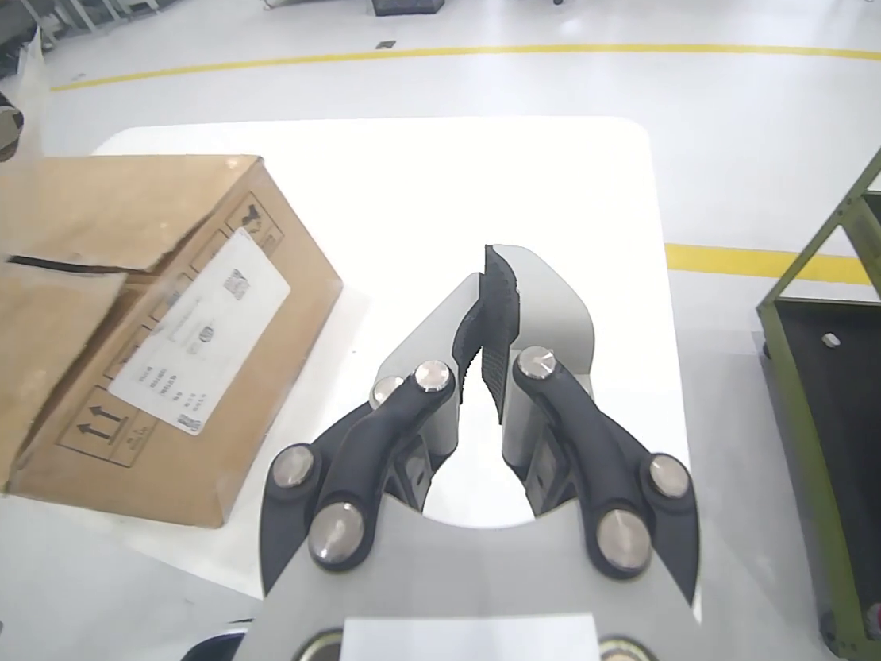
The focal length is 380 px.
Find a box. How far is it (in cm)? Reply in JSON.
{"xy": [115, 316], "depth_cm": 21.0}
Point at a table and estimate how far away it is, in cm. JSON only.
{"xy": [486, 188], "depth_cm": 47.7}
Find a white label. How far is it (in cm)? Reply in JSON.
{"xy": [200, 339], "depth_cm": 25.5}
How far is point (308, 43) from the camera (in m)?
2.407
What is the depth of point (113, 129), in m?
2.091
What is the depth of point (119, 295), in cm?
21.9
